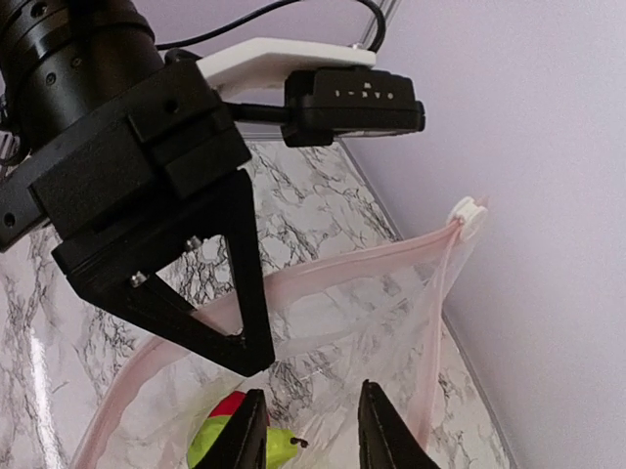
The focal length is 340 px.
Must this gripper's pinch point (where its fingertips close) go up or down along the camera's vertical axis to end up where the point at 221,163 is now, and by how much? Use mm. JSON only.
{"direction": "up", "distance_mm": 67}

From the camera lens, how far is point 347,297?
1.670 ft

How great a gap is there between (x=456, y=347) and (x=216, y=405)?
39.4cm

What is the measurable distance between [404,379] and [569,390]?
26.0 cm

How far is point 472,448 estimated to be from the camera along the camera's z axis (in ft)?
1.315

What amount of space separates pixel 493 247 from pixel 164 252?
0.508m

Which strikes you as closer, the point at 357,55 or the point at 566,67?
the point at 357,55

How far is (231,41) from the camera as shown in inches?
21.86

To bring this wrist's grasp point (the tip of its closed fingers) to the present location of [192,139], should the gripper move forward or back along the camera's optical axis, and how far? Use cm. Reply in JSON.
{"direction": "back", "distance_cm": 2.3}

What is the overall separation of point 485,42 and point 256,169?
46.6cm

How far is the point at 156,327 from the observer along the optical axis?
0.343ft

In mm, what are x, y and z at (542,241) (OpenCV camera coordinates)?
(337, 14, 397)

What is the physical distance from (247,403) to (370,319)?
0.440 m

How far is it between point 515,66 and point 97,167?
1.772 feet

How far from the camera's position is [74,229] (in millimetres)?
62

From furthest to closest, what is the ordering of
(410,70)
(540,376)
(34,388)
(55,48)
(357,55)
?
1. (410,70)
2. (540,376)
3. (34,388)
4. (357,55)
5. (55,48)

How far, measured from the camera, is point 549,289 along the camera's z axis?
389mm

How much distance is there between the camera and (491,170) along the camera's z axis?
46.3 cm

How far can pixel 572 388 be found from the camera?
0.343 m

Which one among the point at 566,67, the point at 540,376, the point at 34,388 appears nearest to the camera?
the point at 34,388

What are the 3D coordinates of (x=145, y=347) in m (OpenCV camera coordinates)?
(-0.064, 0.046, 0.119)

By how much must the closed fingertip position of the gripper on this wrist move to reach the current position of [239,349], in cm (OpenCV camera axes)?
(-2.6, -0.7, 2.9)

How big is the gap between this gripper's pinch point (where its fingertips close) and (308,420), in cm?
33.6

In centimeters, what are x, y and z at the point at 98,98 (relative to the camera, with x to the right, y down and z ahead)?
(-5.8, -3.7, 7.7)

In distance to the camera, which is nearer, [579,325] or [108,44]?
[108,44]

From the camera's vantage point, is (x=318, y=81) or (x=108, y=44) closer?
(x=108, y=44)

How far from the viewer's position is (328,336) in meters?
0.458
